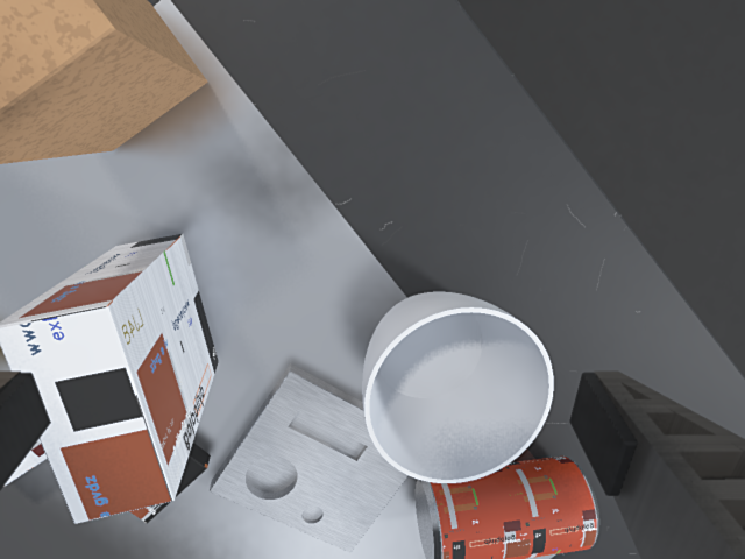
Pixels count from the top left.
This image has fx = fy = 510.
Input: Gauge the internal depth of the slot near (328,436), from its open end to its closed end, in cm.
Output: 0.4 centimeters
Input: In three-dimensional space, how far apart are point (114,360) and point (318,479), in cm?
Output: 22.2 centimeters
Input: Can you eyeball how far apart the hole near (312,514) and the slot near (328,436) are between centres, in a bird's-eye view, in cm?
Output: 6.8 centimeters
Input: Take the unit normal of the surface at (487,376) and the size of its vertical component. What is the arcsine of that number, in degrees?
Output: 17 degrees
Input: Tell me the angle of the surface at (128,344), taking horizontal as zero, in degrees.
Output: 90 degrees
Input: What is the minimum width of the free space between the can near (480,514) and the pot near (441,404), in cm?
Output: 3.9 centimeters
